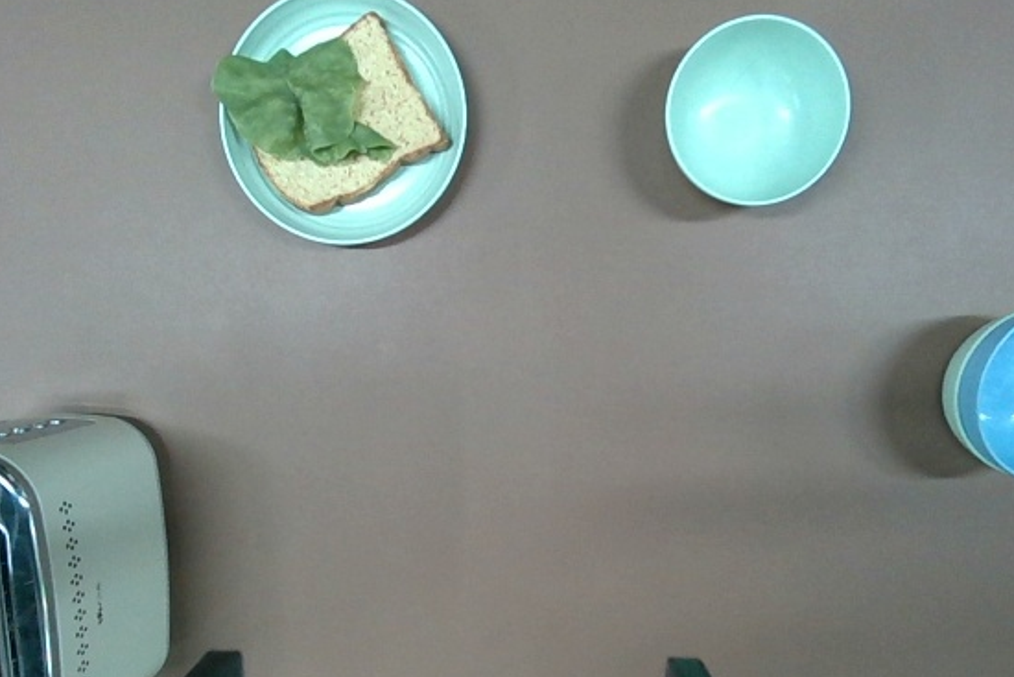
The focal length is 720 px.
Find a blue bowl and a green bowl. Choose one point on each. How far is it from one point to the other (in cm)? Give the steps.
Blue bowl: at (1013, 395), depth ≈ 57.9 cm
Green bowl: at (758, 100), depth ≈ 56.1 cm
Gap across the image ≈ 31.7 cm
Depth gap = 57.9 - 56.1 = 1.8 cm
Total distance = sqrt(gap across the image^2 + depth gap^2) = sqrt(31.7^2 + 1.8^2) = 31.8 cm
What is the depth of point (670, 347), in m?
0.603
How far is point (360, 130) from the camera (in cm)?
55.8
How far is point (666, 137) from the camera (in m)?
0.580
